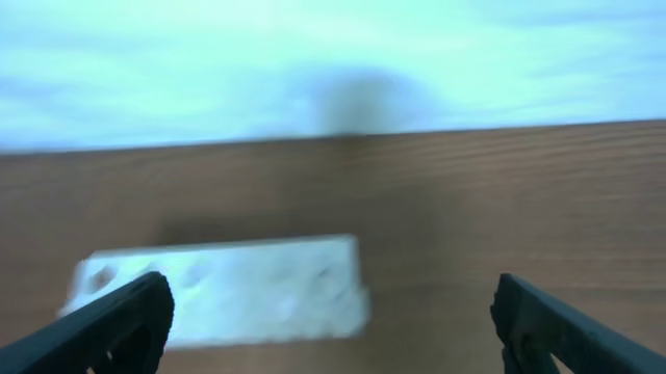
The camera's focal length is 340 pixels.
the rack at 225,291 camera distance: 21.0 centimeters
sensor-to-spot at pixel 366,174 distance: 34.6 centimeters
distance between the spot at pixel 621,117 and the rack at 225,291: 42.0 centimeters
the spot at pixel 621,117 camera range: 35.3 centimeters
the spot at pixel 128,220 camera depth: 33.6 centimeters
